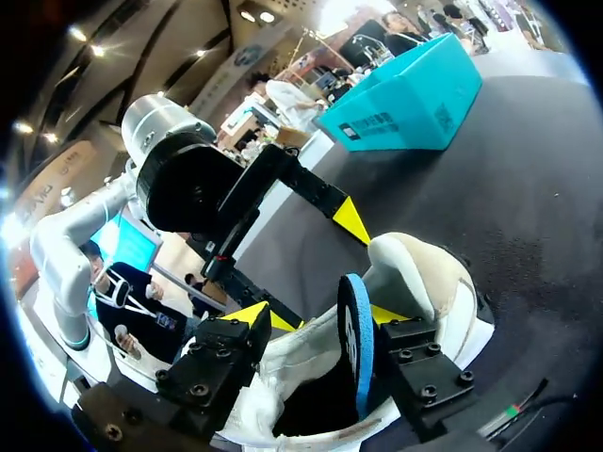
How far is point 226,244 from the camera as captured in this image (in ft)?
0.53

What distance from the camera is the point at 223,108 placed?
500.7 centimetres

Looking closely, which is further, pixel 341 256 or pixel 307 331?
pixel 341 256

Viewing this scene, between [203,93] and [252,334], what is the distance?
7.43 m

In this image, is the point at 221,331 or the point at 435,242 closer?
the point at 221,331

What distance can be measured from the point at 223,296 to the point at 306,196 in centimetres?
194.0

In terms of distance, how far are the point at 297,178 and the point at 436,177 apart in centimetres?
21.3

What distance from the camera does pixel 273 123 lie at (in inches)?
89.98

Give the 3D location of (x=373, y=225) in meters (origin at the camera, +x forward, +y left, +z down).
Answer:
(0.293, -0.089, -0.009)

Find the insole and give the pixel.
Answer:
(357,340)

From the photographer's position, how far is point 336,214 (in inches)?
5.50

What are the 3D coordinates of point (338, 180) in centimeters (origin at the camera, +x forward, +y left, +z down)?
(50.4, -6.1, -13.4)

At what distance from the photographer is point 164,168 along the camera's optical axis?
0.08m

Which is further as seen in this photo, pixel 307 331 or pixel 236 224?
pixel 236 224

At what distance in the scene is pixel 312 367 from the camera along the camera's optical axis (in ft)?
0.40

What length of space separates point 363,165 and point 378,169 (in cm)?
7.3

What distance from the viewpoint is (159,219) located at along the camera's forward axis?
99 mm

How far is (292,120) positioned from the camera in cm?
157.7
